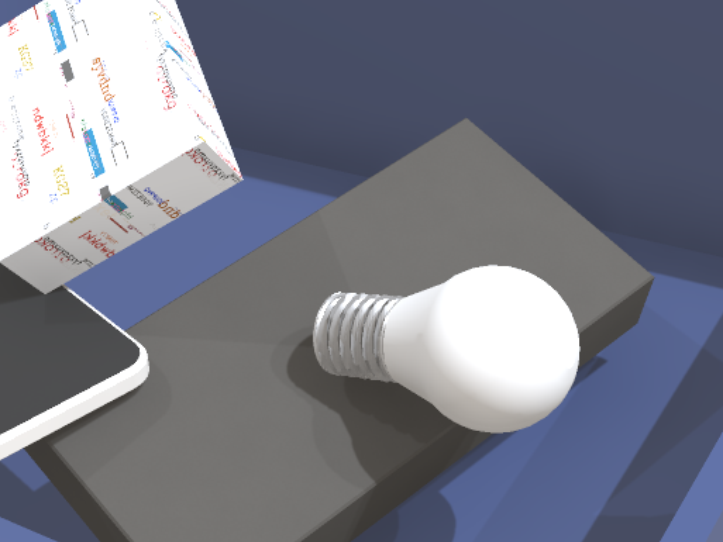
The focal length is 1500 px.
Q1. Which is nearer to the camera, would you say: the point at x=377, y=214 or the bulb seen at x=460, y=345?
A1. the bulb seen at x=460, y=345

Q2. Which is nearer to the camera, would you say: the point at x=57, y=93 or the point at x=553, y=313?
A2. the point at x=553, y=313

Q3. What is the depth value of the box seen at x=90, y=123 in cm? Round it.
A3. 46 cm

Q4. Quick one: depth of the point at x=9, y=61 in cm? Round it.
A4. 49 cm

Q5. If I'm looking through this camera, how far away is the point at x=147, y=473 in cm? Round it.
A5. 44 cm

Q6. Distance between the point at x=377, y=214 and the bulb seen at x=460, y=345 please
Use cm. Round it.
A6. 10 cm

Q7. Depth to the point at x=554, y=359, please. Use cm. Round it.
A7. 41 cm

